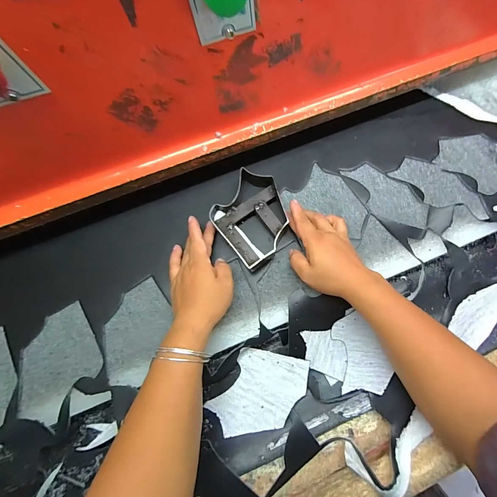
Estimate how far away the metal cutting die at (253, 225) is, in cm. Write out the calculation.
Endpoints: (214, 204), (262, 263)
Real size ≈ 11.6 cm
Apparent size = √((262 - 214)² + (263 - 204)²) = 76 px
Focal length ≈ 260 px
Depth = focal length × real size / apparent size = 260 × 11.6 / 76 = 39.7 cm
